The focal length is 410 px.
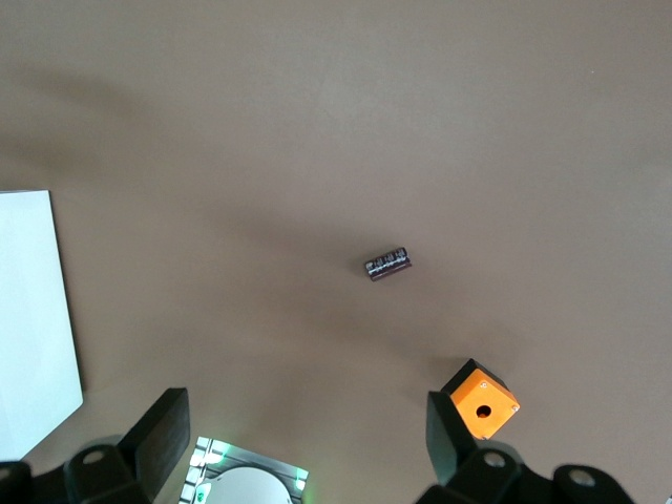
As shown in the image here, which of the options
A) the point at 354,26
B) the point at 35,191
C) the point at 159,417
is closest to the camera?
the point at 159,417

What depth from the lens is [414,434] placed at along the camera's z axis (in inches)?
26.27

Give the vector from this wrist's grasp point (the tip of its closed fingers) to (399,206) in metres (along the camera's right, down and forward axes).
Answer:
(0.097, -0.127, 0.416)

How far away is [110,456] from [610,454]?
2.621 ft

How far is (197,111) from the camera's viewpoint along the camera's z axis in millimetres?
562

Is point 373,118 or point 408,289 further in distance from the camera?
point 408,289

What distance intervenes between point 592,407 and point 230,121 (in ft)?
2.318

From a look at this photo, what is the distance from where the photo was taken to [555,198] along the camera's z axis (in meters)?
0.567

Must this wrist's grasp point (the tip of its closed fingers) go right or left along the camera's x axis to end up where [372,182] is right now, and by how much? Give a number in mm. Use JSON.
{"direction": "right", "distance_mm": 58}

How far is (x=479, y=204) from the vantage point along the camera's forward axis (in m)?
0.574

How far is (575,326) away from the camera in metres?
0.610

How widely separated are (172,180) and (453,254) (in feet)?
1.381

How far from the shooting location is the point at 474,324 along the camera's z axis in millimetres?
617

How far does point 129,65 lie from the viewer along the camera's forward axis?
21.69 inches

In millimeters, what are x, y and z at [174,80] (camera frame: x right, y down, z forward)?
(-225, -238, 553)

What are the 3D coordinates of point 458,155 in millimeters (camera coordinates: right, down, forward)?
(165, -135, 560)

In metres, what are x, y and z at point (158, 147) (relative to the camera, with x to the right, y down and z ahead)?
(-0.257, -0.151, 0.575)

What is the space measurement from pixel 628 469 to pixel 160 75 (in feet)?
3.106

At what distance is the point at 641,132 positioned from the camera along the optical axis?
54.2 cm

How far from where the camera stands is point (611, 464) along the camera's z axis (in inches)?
26.15

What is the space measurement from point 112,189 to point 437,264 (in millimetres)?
489

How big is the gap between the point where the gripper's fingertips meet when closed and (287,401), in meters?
0.537

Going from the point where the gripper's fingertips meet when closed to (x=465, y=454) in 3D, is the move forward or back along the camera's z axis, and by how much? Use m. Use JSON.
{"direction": "back", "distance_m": 0.050}

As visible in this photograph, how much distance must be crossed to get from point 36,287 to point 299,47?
49.5cm

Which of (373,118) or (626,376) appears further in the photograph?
(626,376)

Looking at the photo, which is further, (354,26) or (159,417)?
(354,26)

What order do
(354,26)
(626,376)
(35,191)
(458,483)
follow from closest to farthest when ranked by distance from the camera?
(458,483) → (354,26) → (35,191) → (626,376)
